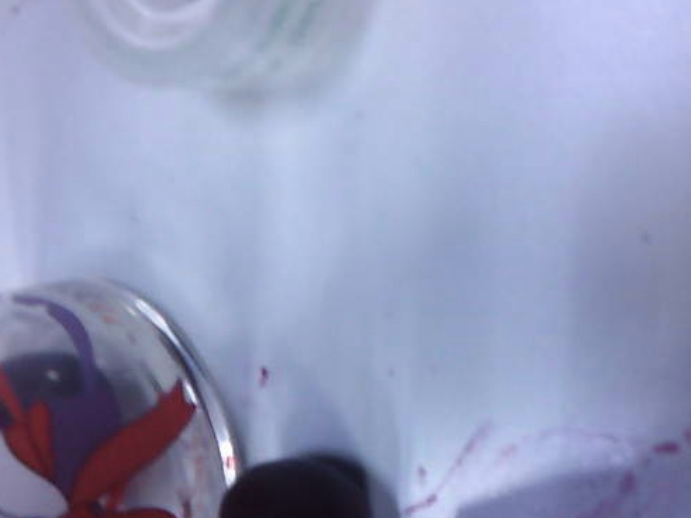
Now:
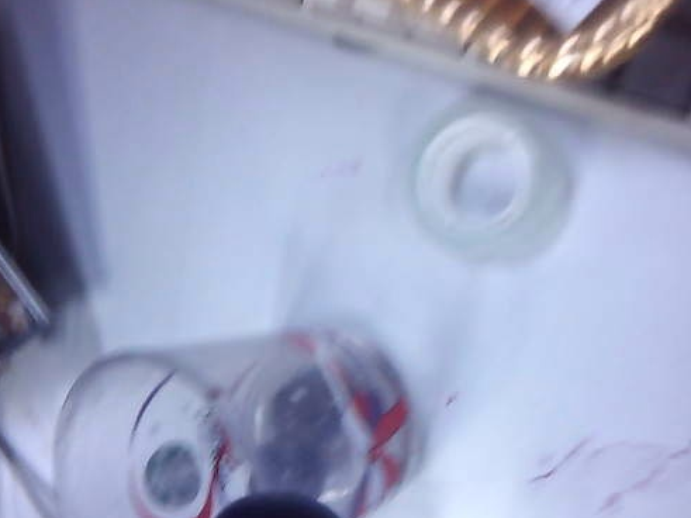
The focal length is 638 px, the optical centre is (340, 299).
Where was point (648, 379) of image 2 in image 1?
[574, 291]
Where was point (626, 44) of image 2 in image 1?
out of view
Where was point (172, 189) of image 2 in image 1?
out of view
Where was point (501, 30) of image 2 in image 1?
out of view
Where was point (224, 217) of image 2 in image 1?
out of view
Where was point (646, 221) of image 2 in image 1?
out of view
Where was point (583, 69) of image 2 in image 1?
out of view
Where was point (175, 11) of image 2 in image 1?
out of view
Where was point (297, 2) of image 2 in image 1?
out of view
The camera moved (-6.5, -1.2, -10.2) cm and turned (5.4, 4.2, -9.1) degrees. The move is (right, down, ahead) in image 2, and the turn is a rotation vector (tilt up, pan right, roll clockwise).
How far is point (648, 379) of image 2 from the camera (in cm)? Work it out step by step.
In image 1: (574, 291)
Lens distortion: small
Without the rotation = (574, 291) rotated by (-5.4, -4.2, 9.1) degrees = (517, 383)
Shift in x = 517 - 648 = -131 px
Pixels from centre = 517 - 340 = 177 px
Depth = (focal length * move right - pixels from centre * move ahead) / shift = (638 * (-6.5) - 177 * (-10.2)) / (-131) = (-4147 - (-1805.4)) / (-131) = -2341.6 / (-131) = 17.9 cm
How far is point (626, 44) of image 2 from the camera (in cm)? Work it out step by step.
In image 1: out of view, so can't triangulate
Depth ≈ 13.6 cm
